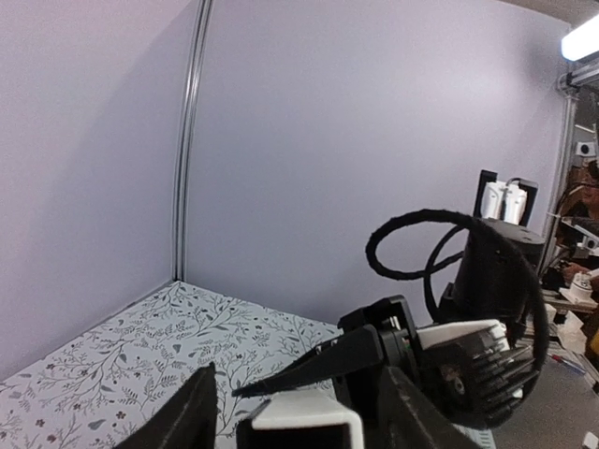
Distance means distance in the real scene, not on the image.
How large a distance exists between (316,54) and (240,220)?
0.493 m

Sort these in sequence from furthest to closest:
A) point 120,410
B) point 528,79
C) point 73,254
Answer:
point 528,79 > point 73,254 > point 120,410

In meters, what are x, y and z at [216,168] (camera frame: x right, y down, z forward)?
(-0.228, -0.146, 0.874)

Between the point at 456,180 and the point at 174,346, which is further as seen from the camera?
the point at 456,180

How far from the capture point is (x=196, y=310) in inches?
30.35

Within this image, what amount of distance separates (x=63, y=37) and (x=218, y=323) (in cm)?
70.4

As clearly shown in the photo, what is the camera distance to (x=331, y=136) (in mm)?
777

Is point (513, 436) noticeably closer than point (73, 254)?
Yes

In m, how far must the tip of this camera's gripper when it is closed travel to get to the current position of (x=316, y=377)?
0.070

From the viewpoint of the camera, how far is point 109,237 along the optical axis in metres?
0.653

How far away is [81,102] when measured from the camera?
0.498 metres

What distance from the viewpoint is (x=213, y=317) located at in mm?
749

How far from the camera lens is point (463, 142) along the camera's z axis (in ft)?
2.282

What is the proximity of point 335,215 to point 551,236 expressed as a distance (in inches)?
23.13

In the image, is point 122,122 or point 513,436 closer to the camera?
point 513,436

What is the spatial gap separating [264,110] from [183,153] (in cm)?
26.7

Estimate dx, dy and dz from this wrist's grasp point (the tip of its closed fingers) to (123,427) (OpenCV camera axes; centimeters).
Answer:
(-27.1, 26.8, 28.0)

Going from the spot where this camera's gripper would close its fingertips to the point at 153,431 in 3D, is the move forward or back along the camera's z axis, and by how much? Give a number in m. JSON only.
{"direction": "back", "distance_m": 0.037}

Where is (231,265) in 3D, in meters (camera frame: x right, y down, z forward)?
(-0.192, 0.130, 0.915)

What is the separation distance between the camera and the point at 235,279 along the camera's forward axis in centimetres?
92.0

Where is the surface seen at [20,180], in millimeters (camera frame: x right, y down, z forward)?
(-475, -70, 401)

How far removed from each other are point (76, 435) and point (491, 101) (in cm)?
107.7

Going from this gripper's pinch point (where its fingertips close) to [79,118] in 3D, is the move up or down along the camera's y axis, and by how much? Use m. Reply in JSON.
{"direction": "up", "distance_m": 0.252}

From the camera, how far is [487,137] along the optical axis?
677 mm

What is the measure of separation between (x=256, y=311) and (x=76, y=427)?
0.532 m

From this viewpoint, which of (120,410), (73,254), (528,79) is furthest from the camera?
(528,79)

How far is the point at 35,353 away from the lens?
44.8 centimetres
